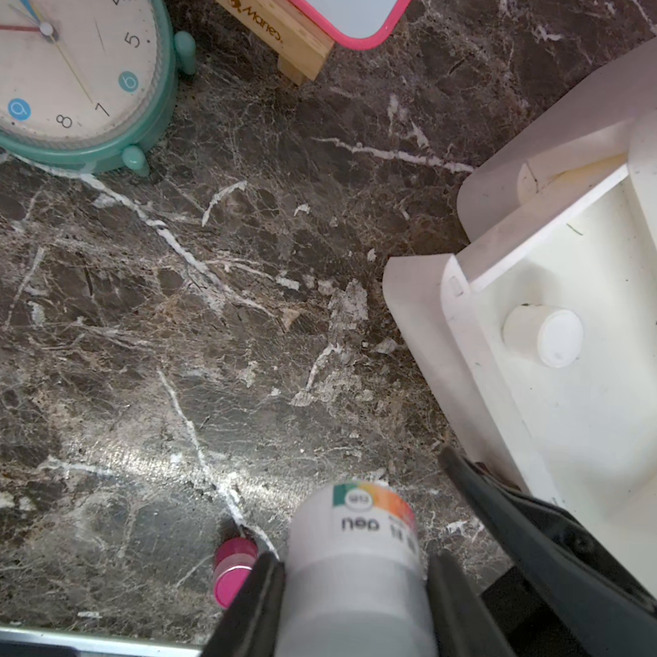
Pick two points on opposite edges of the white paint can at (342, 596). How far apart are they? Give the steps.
Real size ≈ 2.6 cm
Edges: (283, 596), (427, 596)
Size in pixels = 427 - 283 = 144 px
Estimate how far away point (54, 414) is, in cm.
27.3
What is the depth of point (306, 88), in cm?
29.4
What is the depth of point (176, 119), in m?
0.273
